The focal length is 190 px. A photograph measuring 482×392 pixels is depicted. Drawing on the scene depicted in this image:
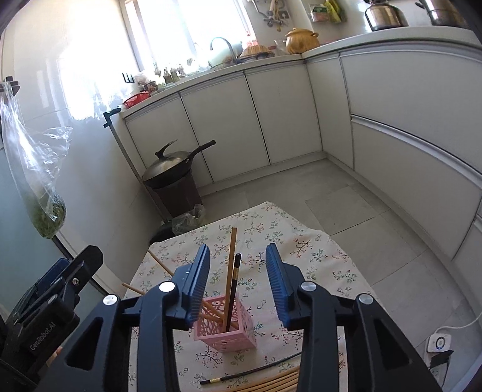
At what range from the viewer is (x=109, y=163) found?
0.813 metres

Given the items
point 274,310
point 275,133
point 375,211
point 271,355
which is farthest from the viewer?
point 275,133

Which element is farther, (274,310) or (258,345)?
(274,310)

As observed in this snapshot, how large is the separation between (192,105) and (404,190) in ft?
3.877

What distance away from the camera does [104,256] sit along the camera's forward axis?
1.980ft

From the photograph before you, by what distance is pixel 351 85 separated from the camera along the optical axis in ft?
2.250

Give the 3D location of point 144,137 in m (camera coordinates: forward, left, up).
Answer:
(1.101, 0.615, 0.382)

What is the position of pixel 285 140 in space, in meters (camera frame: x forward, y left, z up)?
(1.241, -0.302, 0.372)

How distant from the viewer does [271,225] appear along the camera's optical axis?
1.752ft

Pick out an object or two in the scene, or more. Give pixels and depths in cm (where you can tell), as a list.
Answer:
- cable (461, 327)
- holder (227, 330)
- upright chopsticks (231, 262): 27.6 cm

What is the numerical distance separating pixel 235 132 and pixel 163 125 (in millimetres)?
458

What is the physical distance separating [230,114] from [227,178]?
435 mm

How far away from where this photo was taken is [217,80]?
3.294 ft

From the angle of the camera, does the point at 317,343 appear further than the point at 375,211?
No

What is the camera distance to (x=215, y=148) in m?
1.214

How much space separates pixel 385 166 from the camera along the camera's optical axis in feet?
2.209

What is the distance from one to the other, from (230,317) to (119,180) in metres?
0.905

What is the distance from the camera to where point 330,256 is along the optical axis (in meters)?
0.395
